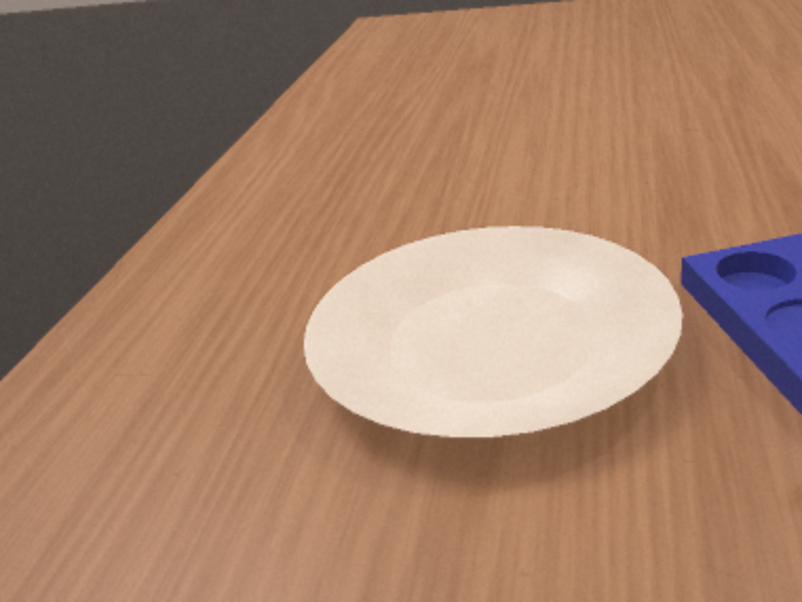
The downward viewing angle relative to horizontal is 31°.
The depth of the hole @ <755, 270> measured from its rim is 11 millimeters.
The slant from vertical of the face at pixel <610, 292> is 68°.
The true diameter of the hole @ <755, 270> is 34 millimeters.
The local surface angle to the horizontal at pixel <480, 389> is 0°.
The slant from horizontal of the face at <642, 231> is 0°.
